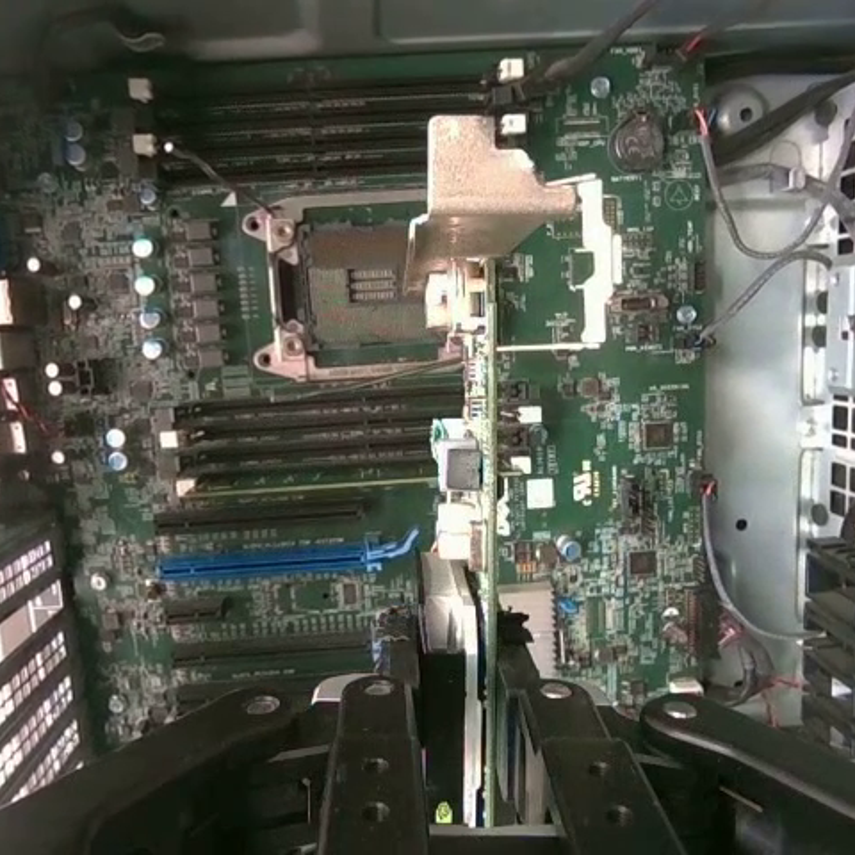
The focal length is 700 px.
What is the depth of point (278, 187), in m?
0.287
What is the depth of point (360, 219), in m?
0.290
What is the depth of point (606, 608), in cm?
32.0
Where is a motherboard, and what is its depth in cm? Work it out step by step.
Pixel: (271, 423)
Edge pixels: (38, 408), (702, 384)
Span in the image = sqrt((702 - 38)^2 + (408 - 384)^2) = 664 px
Actual span: about 28.5 cm
Depth = focal length * actual span / span in the image = 700 * 28.5 / 664 = 30.0 cm
